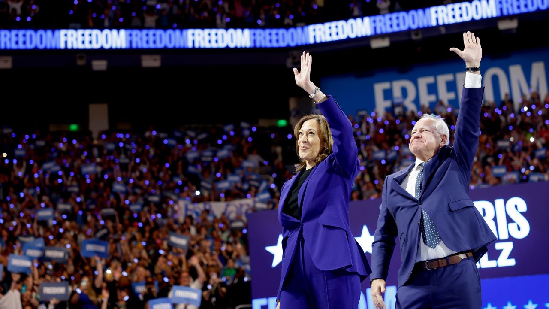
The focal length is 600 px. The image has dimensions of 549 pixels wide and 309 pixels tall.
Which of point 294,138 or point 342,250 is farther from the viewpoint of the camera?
point 294,138

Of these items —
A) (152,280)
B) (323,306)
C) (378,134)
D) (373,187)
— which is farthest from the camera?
(378,134)

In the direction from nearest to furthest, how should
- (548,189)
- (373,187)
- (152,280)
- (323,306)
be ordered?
(323,306)
(548,189)
(152,280)
(373,187)

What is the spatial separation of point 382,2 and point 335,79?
3014mm

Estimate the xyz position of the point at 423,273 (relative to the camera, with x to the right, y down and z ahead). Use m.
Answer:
(0.62, 0.50, 2.52)

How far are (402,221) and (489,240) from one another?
374mm

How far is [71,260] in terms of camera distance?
8.85m

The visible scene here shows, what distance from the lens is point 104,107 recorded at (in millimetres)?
16672

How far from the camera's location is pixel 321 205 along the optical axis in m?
2.48

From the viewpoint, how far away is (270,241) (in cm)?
561

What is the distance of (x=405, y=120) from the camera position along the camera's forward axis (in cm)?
1388

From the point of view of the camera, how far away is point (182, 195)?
460 inches

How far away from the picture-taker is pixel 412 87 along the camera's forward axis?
16.4 m

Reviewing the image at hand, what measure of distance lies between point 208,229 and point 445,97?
8613 mm

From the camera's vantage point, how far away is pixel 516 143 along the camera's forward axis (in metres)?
11.4

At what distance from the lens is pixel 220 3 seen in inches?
590

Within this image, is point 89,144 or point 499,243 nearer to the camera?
point 499,243

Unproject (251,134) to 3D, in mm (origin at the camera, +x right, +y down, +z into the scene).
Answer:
(-589, -503, 15211)

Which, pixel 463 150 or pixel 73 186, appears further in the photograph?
pixel 73 186

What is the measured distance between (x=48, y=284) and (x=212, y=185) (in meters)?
5.17

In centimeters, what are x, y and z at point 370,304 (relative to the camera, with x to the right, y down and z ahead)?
(85, 132, 534)

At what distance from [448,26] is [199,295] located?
32.6ft

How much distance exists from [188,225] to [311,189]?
7.73 metres
